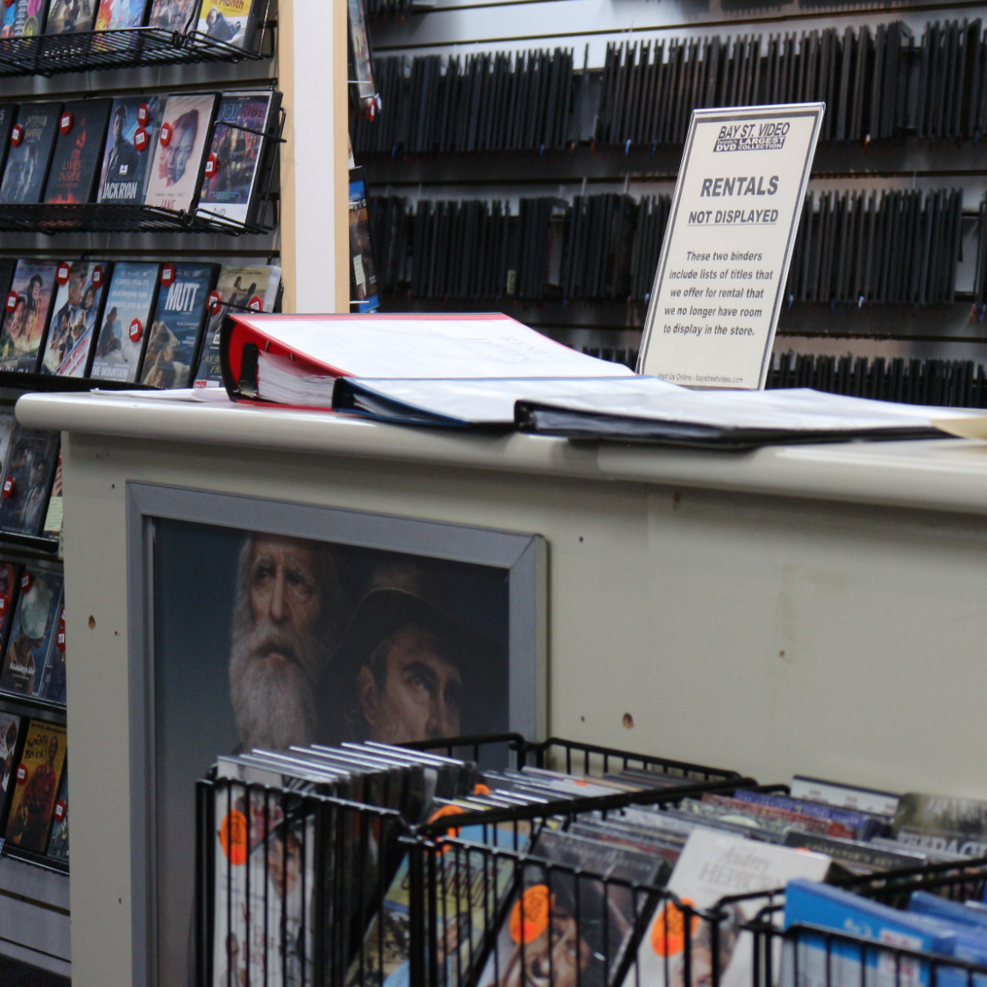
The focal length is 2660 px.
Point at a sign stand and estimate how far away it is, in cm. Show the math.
Location: (727, 246)
Edges: (692, 383), (766, 106)
Size in the image = √((766 − 692)² + (383 − 106)²) = 287 px
Real size ≈ 31.3 cm
Distance from the camera = focal length × real size ÷ size in the image = 2660 × 31.3 ÷ 287 = 290.1 cm
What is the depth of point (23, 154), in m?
4.66
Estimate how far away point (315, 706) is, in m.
2.55
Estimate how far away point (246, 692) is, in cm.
261.5
